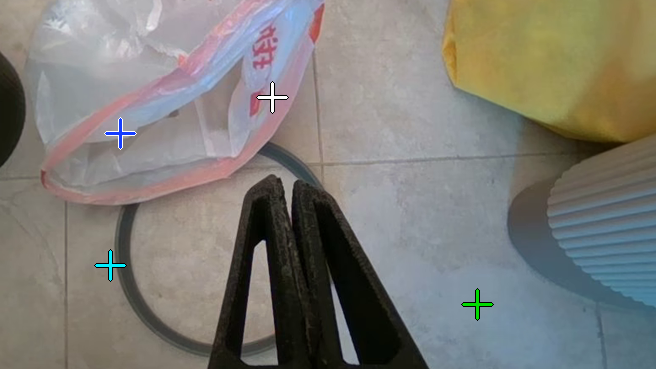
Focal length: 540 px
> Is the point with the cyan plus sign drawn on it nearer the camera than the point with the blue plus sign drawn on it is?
no
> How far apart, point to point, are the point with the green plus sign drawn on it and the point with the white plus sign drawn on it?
approx. 33.7cm
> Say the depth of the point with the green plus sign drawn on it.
approx. 64.4cm
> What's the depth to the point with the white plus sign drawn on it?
approx. 54.0cm
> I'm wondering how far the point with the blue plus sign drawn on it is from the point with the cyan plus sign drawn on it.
approx. 19.1cm
